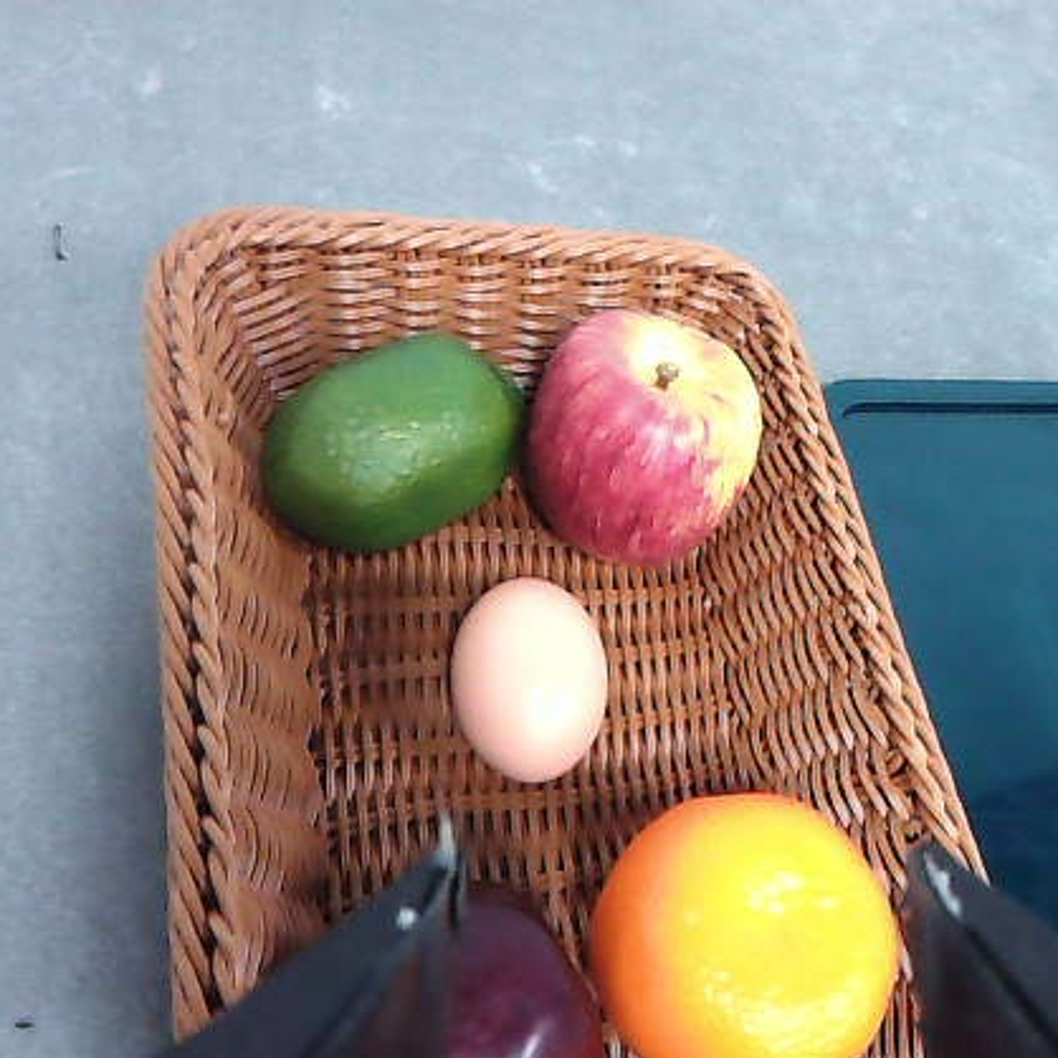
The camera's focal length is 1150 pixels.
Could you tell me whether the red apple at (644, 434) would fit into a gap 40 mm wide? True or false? false
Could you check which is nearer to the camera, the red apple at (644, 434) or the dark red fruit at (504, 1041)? the dark red fruit
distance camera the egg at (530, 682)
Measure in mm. around 313 mm
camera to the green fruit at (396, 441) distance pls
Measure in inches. around 12.6 in
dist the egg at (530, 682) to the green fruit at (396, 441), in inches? around 3.0 in
